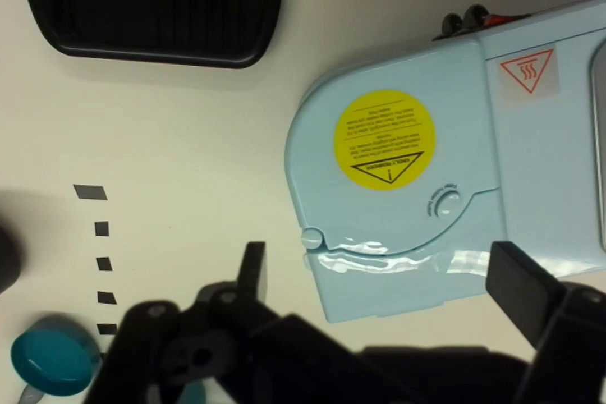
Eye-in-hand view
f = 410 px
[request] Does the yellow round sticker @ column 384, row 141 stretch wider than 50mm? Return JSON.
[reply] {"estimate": true}
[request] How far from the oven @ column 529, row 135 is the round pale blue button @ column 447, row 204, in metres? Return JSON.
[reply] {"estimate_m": 0.066}
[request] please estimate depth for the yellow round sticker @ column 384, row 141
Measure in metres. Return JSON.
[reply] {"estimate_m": 0.263}
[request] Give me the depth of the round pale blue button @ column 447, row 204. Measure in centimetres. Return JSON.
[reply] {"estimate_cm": 27.2}
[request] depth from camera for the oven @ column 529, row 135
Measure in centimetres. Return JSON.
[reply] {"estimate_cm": 26.2}
